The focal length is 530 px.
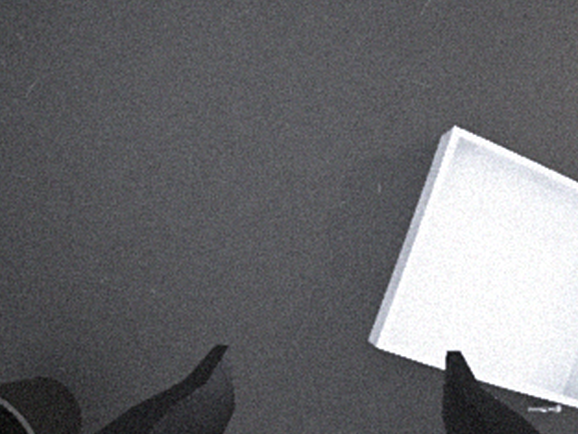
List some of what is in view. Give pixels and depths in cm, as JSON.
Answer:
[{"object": "tray", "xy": [506, 272], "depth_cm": 33.1}]

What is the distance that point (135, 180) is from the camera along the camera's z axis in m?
0.331

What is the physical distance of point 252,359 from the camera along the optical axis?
32.4cm

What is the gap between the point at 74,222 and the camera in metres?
0.327

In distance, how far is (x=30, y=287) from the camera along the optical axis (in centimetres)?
32.2

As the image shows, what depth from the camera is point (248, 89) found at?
0.339m

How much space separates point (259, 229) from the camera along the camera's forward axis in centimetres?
33.1

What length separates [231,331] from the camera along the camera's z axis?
0.325 meters
